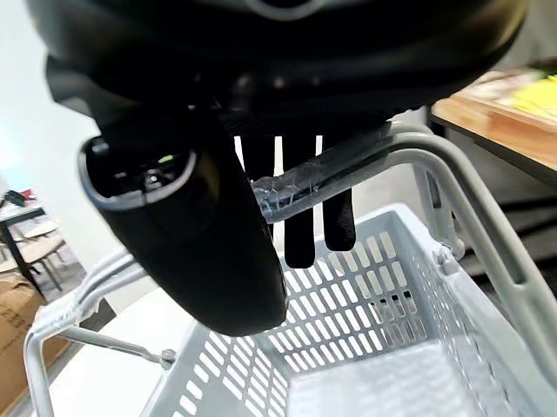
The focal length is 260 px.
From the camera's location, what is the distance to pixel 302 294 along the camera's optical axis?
15.02 inches

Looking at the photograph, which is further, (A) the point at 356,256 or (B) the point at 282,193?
(A) the point at 356,256

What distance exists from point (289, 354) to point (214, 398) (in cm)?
13.2

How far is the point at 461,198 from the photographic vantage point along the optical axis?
0.084m

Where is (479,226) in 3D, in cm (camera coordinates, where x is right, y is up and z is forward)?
(6.3, -0.3, 8.2)

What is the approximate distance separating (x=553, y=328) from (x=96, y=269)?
0.192 m

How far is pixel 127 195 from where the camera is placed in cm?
5.3

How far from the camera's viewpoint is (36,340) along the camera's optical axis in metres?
0.153

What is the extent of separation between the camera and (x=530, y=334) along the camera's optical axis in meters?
0.078

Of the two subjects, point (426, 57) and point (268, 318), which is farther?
point (268, 318)

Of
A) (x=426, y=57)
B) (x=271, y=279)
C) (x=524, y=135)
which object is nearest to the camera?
(x=426, y=57)

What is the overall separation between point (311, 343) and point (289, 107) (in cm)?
36.1

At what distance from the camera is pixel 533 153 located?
40.9cm

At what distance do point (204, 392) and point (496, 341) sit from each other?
23.7cm

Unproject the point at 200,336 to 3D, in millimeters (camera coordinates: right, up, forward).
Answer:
(-82, -129, 283)

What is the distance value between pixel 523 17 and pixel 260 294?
90 mm

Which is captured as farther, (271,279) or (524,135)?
(524,135)

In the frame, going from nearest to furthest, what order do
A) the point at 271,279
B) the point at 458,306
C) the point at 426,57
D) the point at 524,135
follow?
the point at 426,57 → the point at 271,279 → the point at 458,306 → the point at 524,135

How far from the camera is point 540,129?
0.397 m

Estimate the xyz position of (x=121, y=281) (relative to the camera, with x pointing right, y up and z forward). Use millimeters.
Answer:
(-81, -33, 136)

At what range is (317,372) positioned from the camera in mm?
361

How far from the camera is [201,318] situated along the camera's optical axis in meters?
0.074

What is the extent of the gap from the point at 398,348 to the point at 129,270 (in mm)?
313
